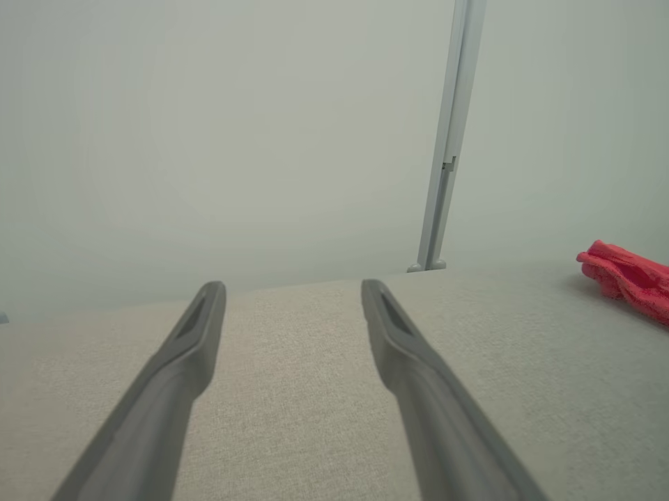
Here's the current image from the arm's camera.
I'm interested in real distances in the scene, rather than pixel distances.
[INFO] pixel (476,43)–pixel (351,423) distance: 77.3 centimetres
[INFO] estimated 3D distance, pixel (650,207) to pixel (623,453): 115.3 centimetres
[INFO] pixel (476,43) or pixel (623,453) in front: pixel (623,453)
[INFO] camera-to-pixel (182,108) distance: 58.6 centimetres
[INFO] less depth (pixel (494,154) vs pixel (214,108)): pixel (214,108)
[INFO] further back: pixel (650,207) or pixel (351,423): pixel (650,207)
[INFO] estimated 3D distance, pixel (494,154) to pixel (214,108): 63.1 centimetres
